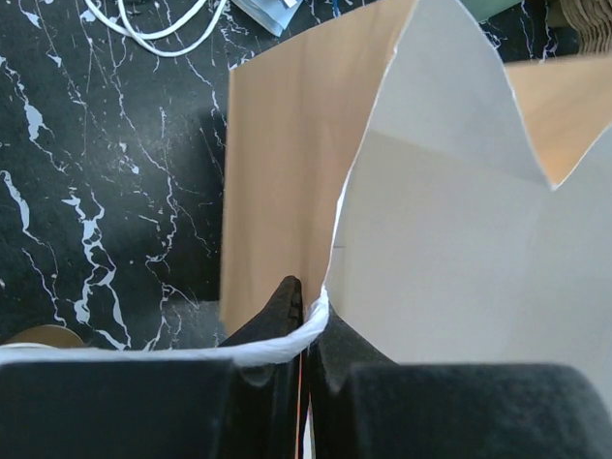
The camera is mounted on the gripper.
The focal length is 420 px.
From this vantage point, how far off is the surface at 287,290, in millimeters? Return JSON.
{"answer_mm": 124}
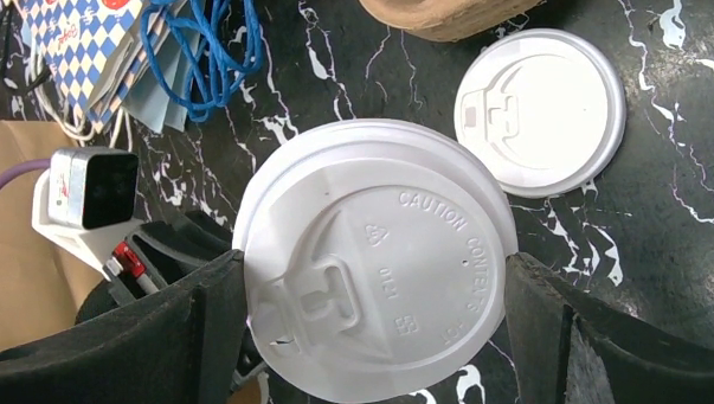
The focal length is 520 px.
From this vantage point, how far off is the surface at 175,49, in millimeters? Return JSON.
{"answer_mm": 404}
